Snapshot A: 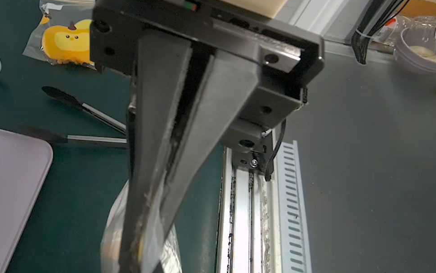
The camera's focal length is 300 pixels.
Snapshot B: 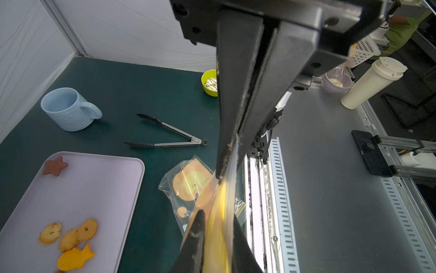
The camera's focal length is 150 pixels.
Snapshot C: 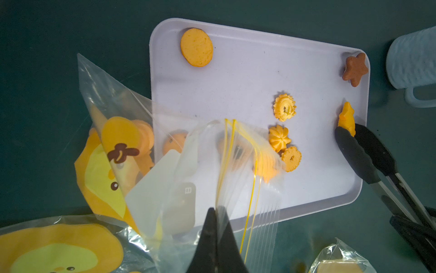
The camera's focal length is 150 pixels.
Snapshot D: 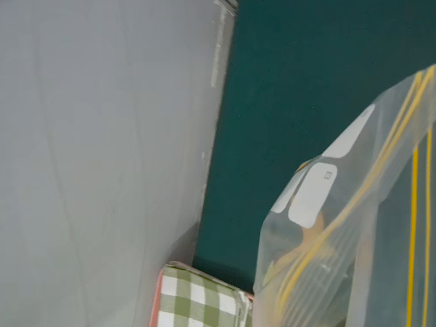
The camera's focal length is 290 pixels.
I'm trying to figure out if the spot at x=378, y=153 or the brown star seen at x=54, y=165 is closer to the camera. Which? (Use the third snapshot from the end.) the brown star seen at x=54, y=165
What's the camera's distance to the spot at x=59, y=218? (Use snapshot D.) 35.6 cm
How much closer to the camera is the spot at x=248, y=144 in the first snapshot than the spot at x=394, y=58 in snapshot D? 12.1 cm
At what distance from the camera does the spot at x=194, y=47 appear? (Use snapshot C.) 18.9 cm
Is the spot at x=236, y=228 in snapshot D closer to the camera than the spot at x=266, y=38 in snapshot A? no
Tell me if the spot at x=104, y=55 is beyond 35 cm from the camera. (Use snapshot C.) no
